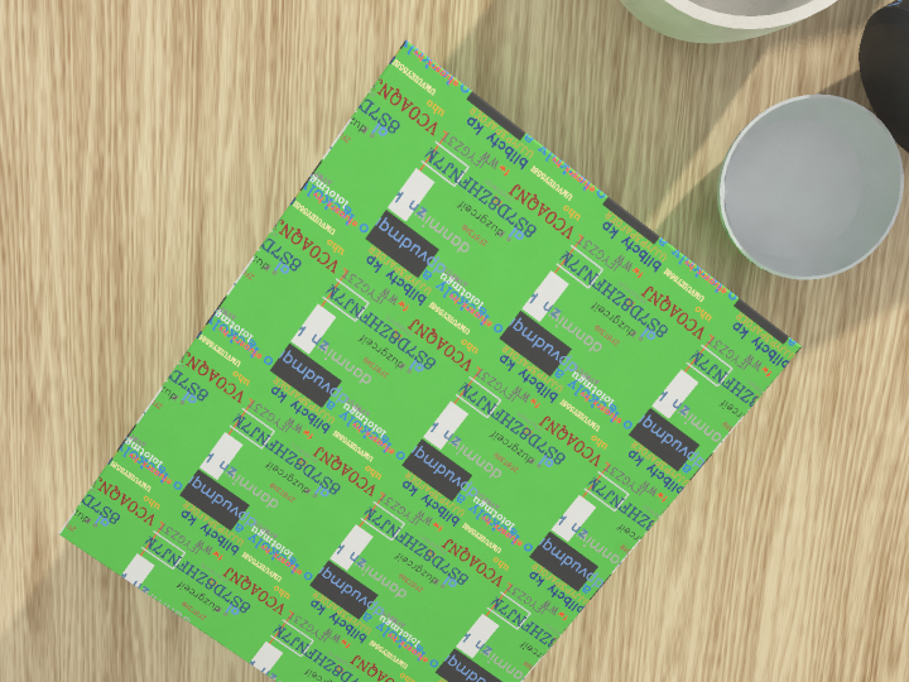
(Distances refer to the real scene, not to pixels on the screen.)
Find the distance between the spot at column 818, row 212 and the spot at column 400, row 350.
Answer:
Approximately 7.3 inches.
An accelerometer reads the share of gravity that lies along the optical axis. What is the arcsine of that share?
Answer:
Approximately 80 deg.
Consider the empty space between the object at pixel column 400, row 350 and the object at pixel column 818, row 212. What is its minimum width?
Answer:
Approximately 0.7 inches.
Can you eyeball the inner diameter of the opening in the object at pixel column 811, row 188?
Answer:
Approximately 2.7 inches.
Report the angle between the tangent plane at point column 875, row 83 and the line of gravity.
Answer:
Approximately 0 deg.
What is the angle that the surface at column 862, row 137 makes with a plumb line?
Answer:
Approximately 23 deg.
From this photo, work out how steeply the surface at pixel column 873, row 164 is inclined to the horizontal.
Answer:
Approximately 65 deg.
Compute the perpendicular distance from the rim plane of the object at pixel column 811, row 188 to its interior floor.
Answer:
Approximately 0.7 inches.
